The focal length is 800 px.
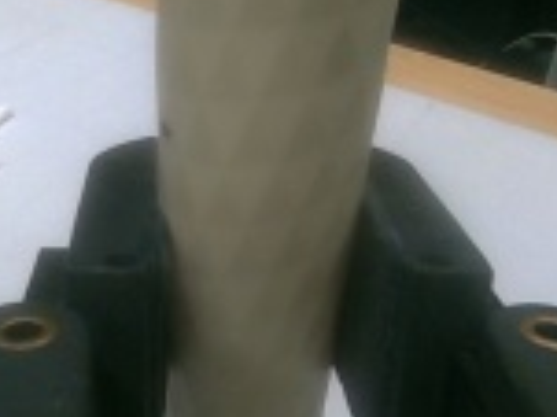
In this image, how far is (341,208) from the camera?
0.279 ft

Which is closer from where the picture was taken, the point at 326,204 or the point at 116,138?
the point at 326,204

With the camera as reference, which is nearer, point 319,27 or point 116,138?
point 319,27

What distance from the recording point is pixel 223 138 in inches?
3.02

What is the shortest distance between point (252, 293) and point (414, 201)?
0.021 m

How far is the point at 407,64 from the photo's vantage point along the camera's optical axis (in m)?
0.555

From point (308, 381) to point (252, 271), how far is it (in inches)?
0.80

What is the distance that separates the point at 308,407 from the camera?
0.101 m

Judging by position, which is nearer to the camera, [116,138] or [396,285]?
[396,285]

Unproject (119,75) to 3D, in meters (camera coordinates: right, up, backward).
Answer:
(-0.096, 0.080, -0.474)

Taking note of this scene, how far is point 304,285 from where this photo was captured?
0.289ft

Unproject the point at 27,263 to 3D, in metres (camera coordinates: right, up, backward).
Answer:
(-0.107, -0.023, -0.330)

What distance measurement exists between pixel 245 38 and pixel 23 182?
32.9cm

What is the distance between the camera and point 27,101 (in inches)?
17.30

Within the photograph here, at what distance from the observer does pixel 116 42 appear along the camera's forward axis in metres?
0.510

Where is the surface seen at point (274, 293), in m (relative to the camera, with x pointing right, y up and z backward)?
(-0.001, -0.009, -0.087)

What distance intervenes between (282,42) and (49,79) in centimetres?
42.0

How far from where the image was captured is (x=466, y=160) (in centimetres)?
43.3

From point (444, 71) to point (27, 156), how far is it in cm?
29.0

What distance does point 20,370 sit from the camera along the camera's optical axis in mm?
64
